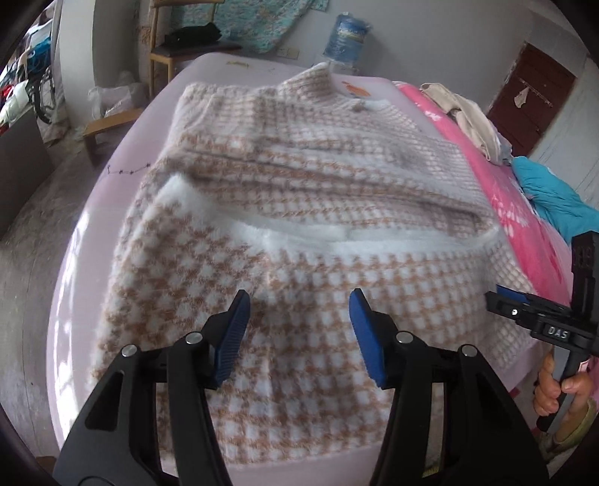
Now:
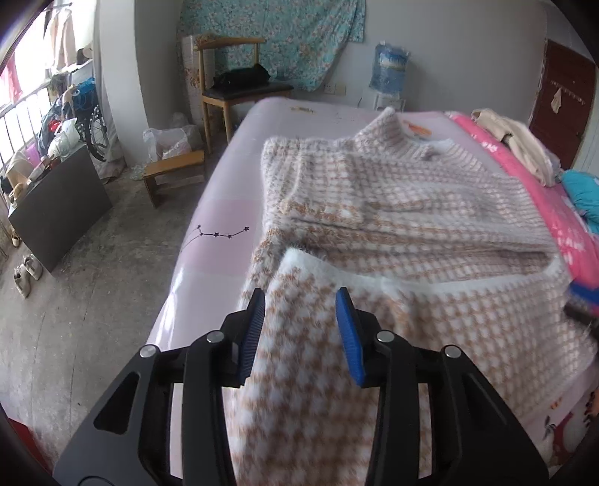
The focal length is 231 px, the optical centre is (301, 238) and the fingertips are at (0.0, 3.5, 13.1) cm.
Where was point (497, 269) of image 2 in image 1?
[416, 219]
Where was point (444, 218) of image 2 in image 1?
[354, 159]
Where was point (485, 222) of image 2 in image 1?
[405, 170]
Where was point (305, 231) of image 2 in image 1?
[193, 161]
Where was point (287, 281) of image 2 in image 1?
[164, 214]
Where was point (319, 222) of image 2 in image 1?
[209, 152]
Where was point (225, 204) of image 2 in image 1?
[137, 145]
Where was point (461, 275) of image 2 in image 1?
[368, 217]
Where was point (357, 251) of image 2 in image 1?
[249, 184]
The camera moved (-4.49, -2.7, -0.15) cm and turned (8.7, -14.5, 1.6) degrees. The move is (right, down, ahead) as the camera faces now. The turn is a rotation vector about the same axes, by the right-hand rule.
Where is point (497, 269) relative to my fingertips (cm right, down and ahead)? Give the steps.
In image 1: (416, 219)
Lens distortion: too large to triangulate
Estimated depth ≈ 17.3 cm
Right of the camera ≈ 20.4 cm
Down from the camera ≈ 3.2 cm
Offset = (right, down, depth) - fingertips = (20.4, 3.2, 17.3) - (0.0, 3.5, 13.1) = (20.4, -0.3, 4.2) cm
Between the fingers? no
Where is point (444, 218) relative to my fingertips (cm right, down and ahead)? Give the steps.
In image 1: (354, 159)
Lens distortion: too large to triangulate
Estimated depth ≈ 20.1 cm
Right of the camera ≈ 14.6 cm
Down from the camera ≈ -2.1 cm
Offset = (right, down, depth) - fingertips = (14.6, -2.1, 20.1) - (0.0, 3.5, 13.1) = (14.6, -5.6, 7.0) cm
Between the fingers? no
